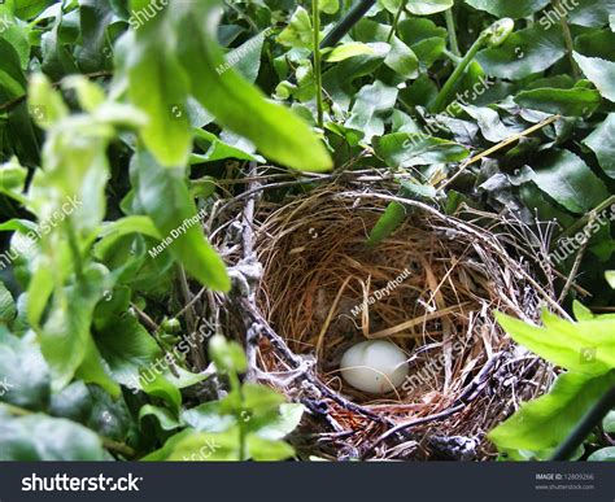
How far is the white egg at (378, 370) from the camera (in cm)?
60.0
